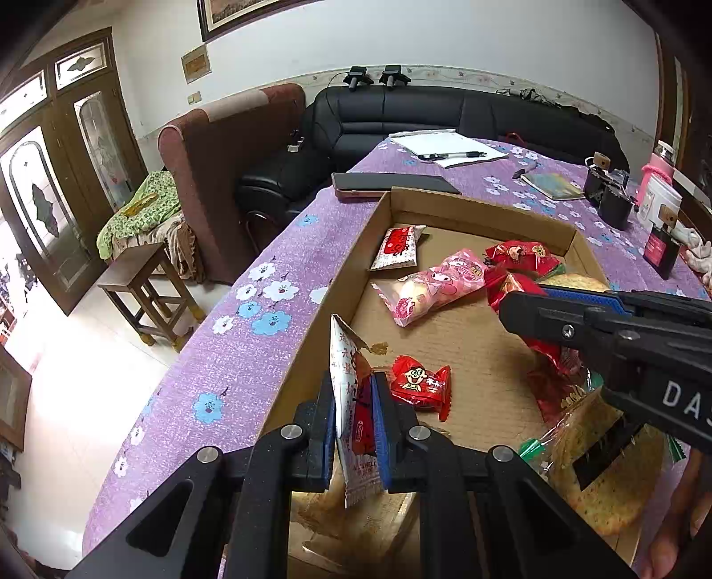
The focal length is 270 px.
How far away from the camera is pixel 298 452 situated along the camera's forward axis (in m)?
0.073

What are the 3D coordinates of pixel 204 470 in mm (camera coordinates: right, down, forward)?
(-41, 45, 58)

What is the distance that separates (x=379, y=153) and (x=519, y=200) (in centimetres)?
26.4

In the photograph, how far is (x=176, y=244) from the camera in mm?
1191

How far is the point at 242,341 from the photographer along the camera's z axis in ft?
0.594

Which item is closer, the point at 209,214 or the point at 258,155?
the point at 209,214

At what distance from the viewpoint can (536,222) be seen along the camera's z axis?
21.3 cm

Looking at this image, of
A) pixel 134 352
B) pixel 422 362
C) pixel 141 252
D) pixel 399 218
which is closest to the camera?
pixel 422 362

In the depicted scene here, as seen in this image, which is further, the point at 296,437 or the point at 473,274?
the point at 473,274

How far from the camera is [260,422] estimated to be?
14.1 cm

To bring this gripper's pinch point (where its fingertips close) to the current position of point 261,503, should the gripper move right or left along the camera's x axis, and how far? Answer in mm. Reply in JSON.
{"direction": "left", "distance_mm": 21}

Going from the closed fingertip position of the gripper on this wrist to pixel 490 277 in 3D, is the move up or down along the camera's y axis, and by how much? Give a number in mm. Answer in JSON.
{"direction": "up", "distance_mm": 49}

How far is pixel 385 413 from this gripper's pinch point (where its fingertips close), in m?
0.044

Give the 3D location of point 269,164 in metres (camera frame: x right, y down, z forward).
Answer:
(-0.397, -0.683, 1.142)

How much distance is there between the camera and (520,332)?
0.335 ft

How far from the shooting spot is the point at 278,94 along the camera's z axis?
1146 millimetres

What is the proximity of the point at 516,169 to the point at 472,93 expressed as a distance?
1.099m

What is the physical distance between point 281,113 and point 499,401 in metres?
1.628

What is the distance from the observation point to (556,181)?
0.343 meters

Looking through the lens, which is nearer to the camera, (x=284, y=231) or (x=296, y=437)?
(x=296, y=437)

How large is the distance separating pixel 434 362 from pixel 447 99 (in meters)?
1.433

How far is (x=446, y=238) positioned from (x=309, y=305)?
0.483 ft

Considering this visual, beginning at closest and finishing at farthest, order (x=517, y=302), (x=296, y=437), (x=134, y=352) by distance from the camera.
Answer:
(x=296, y=437), (x=517, y=302), (x=134, y=352)

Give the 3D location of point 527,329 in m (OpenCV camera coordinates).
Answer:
(0.075, 0.010, 0.098)

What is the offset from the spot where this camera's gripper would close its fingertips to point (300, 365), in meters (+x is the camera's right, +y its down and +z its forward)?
(-0.026, -0.005, 0.005)

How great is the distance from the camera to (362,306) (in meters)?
0.200

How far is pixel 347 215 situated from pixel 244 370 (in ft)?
0.630
